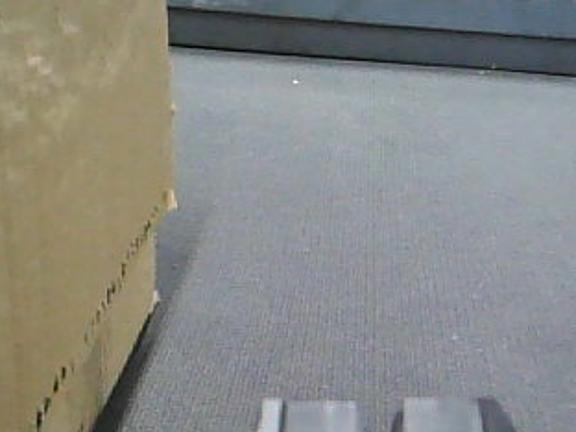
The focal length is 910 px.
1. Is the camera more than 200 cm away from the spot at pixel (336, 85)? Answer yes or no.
No.
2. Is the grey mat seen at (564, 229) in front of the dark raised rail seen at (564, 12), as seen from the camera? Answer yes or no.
Yes.
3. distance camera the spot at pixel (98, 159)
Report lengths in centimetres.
31.8 cm.
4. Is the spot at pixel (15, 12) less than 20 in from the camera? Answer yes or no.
Yes.
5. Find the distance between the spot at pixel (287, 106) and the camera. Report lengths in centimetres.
85.5 cm.
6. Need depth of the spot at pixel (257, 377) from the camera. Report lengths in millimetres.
416 mm.
